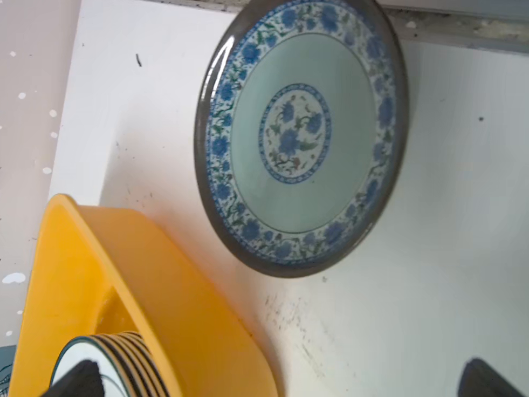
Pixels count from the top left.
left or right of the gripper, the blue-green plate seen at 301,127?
right
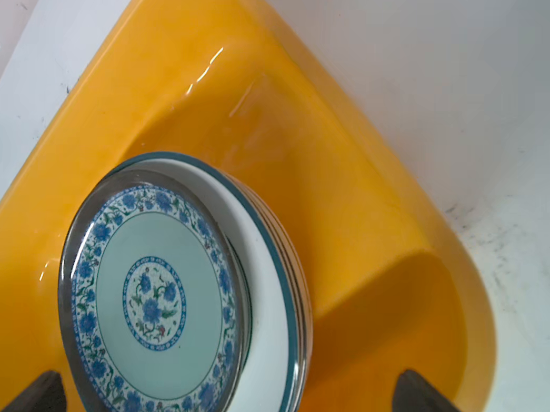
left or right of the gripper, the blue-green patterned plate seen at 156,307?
left
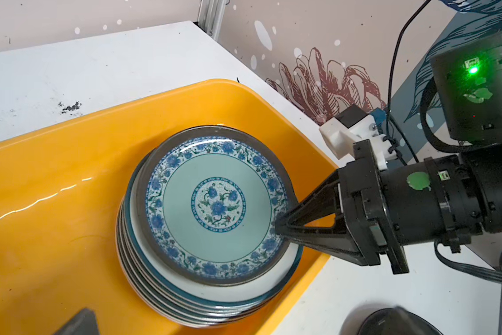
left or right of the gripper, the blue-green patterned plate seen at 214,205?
left
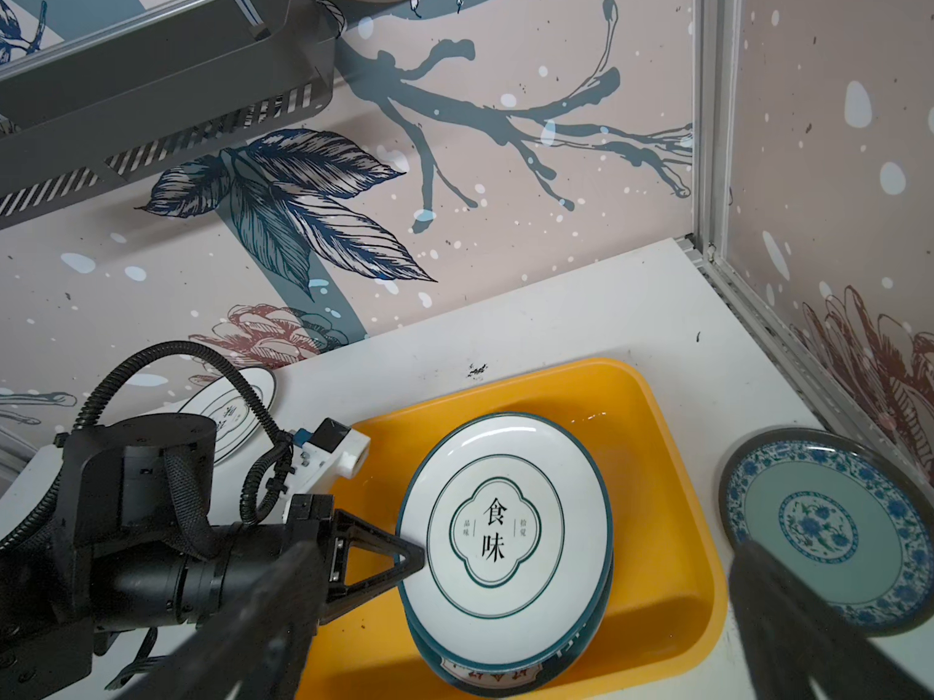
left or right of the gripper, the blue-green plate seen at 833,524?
right
